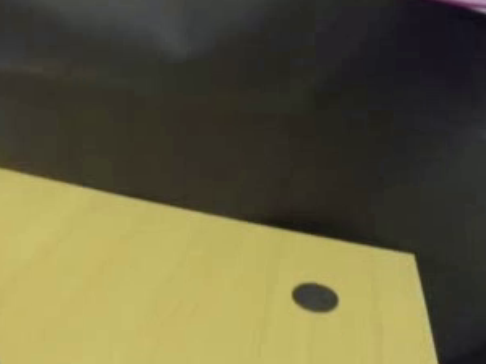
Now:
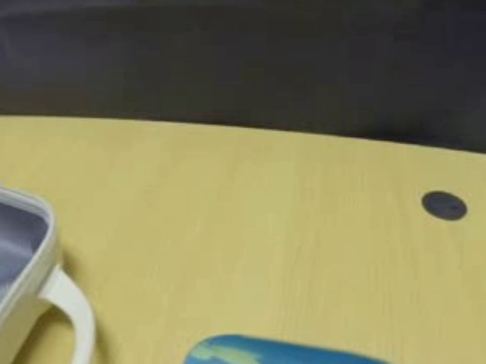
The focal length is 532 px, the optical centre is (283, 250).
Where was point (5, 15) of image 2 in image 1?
out of view
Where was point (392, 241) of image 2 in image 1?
[255, 327]
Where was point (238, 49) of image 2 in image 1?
[147, 131]
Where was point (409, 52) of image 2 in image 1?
[307, 144]
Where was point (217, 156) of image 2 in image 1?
[112, 233]
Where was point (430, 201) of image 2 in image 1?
[301, 292]
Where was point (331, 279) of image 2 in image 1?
[171, 362]
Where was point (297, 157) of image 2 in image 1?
[185, 241]
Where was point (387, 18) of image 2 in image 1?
[287, 110]
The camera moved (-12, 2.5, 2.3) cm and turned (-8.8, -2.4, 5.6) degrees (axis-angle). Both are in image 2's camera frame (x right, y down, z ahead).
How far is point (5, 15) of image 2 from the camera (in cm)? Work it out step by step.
Match in image 1: out of view, so can't triangulate
Depth ≈ 60.5 cm
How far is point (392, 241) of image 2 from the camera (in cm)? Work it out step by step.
Match in image 1: (255, 327)
Lens distortion: too large to triangulate
Depth ≈ 53.3 cm
